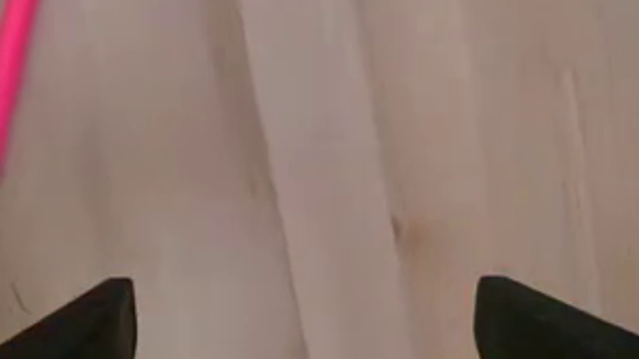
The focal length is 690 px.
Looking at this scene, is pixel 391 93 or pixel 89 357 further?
pixel 391 93

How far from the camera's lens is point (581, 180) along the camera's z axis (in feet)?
1.04

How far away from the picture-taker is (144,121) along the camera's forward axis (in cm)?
25.7

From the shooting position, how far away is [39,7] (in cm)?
24.2

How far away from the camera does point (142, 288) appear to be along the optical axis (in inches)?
10.41

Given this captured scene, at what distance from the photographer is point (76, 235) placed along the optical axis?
255mm

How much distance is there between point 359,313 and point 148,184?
0.343 ft

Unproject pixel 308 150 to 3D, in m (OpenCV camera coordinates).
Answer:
(-0.005, -0.011, 0.277)

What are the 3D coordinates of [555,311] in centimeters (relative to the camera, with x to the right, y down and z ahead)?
(3.1, 1.8, 9.4)

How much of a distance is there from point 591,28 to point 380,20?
0.317ft

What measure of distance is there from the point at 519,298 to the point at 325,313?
0.20 m

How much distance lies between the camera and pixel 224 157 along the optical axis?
26.8 cm

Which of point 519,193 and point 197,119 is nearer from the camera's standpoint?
point 197,119

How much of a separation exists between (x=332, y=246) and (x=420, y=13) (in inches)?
3.99

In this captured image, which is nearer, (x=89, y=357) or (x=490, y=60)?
(x=89, y=357)

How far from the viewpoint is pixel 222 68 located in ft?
0.86

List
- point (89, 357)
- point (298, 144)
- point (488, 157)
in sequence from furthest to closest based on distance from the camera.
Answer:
point (488, 157) → point (298, 144) → point (89, 357)

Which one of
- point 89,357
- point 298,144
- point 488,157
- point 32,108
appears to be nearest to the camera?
point 89,357

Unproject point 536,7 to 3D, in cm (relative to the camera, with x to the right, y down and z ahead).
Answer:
(9.0, -7.2, 29.9)

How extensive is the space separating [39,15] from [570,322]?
8.58 inches

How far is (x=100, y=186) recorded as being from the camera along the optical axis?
0.26 metres

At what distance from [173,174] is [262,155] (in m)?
0.04

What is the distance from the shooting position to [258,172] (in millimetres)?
272
